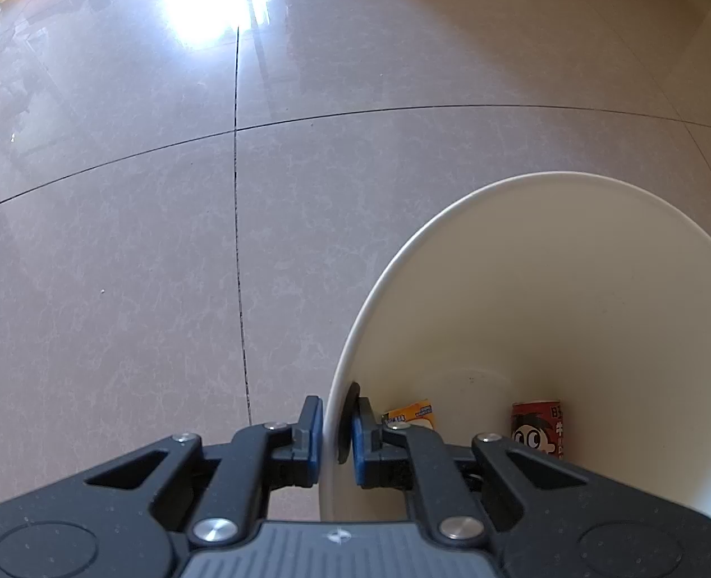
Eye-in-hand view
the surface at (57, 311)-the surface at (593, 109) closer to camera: the surface at (57, 311)
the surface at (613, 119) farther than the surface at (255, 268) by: 102 millimetres
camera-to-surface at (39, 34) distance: 646 millimetres
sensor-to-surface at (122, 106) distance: 514 millimetres
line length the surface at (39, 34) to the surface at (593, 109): 1200 millimetres
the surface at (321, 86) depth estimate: 519 millimetres
